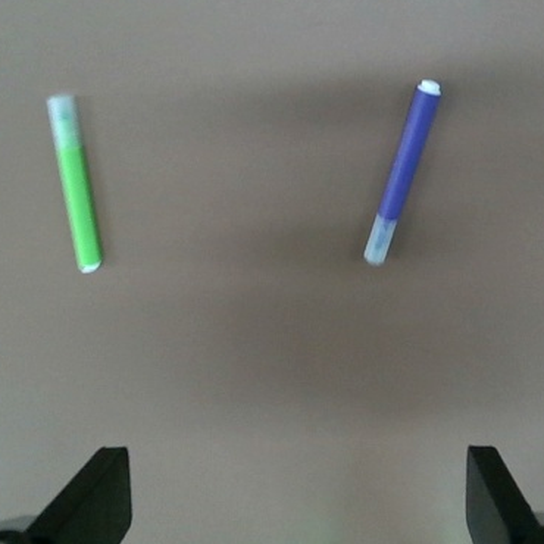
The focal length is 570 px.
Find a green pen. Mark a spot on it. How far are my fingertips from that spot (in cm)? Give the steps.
Where the fingertips would meet: at (299, 460), depth ≈ 16.4 cm
Green pen: at (74, 183), depth ≈ 40.6 cm
Forward = object depth - fingertip depth = 40.6 - 16.4 = 24.2 cm
Right of the fingertips ≈ -17.6 cm
Down from the fingertips ≈ -10.6 cm
Straight-line distance = √(forward² + right² + down²) = √(24.2² + (-17.6)² + (-10.6)²) = 31.7 cm
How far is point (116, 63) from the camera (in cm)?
37.3
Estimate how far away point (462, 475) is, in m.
0.504
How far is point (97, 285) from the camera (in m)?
0.449
